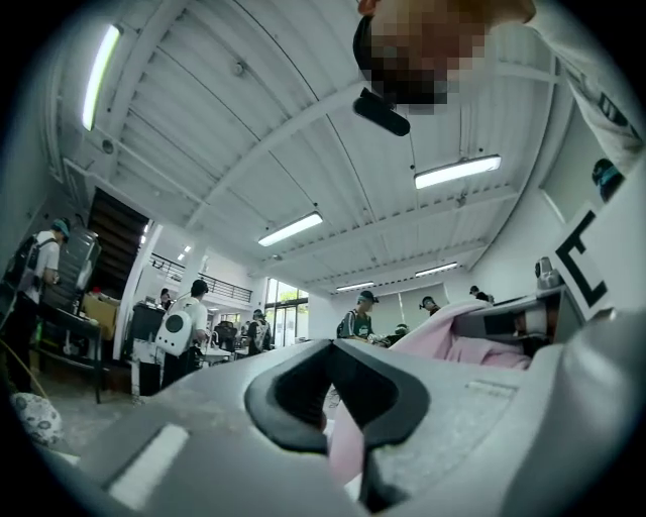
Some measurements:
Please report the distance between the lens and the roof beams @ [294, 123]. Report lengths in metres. approx. 1.06 m
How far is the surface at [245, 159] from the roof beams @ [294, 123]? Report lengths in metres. approx. 0.63 m
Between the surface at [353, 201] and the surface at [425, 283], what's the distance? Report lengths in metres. approx. 3.71 m
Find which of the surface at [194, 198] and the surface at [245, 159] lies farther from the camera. the surface at [194, 198]
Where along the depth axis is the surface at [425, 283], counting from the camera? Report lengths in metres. approx. 4.22 m
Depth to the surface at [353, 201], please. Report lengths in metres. approx. 2.13 m
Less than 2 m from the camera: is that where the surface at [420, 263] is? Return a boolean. false
